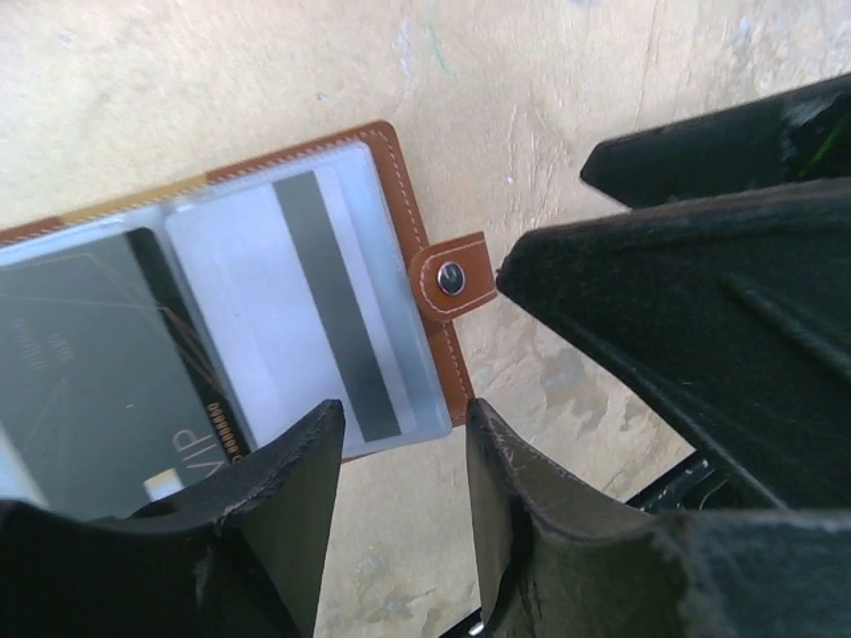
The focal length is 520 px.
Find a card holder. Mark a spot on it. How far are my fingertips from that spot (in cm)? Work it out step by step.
Where the fingertips would meet: at (403, 410), depth ≈ 14.8 cm
Card holder: at (241, 222), depth ≈ 15.2 cm
Ahead = object depth - fingertip depth = 15.2 - 14.8 = 0.4 cm
Right of the fingertips ≈ -4.8 cm
Down from the fingertips ≈ -5.5 cm
Distance = √(ahead² + right² + down²) = √(0.4² + (-4.8)² + (-5.5)²) = 7.3 cm
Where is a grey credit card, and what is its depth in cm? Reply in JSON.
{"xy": [116, 415], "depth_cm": 15.0}
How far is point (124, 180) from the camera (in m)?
0.15
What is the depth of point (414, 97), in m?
0.19
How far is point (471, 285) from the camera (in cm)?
15.1
